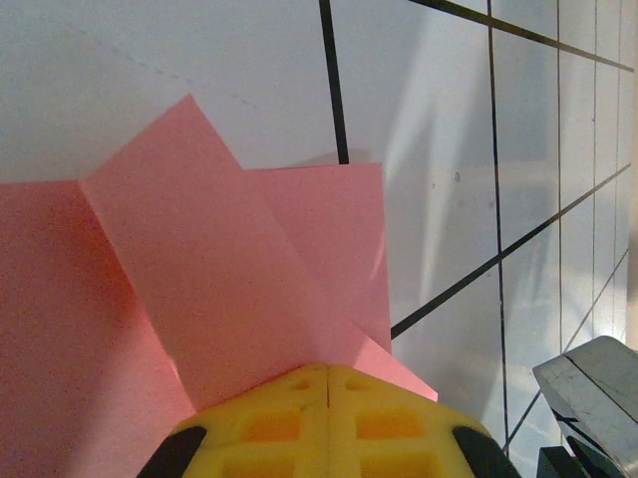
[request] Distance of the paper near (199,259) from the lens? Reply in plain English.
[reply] I'd estimate 0.066 metres.
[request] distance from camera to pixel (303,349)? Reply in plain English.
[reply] It's roughly 0.084 metres from the lens.
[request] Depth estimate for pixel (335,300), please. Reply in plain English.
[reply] Close to 0.095 metres.
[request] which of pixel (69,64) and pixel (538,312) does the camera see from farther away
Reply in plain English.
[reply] Looks like pixel (538,312).
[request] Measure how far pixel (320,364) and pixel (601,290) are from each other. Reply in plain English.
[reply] Roughly 0.376 metres.
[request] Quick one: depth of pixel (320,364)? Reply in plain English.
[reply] Roughly 0.089 metres.
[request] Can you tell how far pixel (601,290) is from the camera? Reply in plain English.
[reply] I'd say 0.359 metres.
